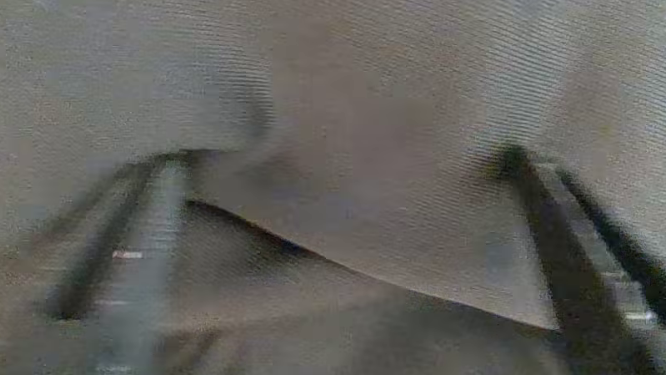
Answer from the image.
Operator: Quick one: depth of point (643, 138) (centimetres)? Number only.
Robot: 13
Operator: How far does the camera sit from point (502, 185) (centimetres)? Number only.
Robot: 13
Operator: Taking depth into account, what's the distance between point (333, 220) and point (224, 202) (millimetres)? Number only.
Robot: 27
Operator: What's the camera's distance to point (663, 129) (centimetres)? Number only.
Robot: 13
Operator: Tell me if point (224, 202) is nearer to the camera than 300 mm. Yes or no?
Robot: Yes
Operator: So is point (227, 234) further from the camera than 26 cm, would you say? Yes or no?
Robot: No
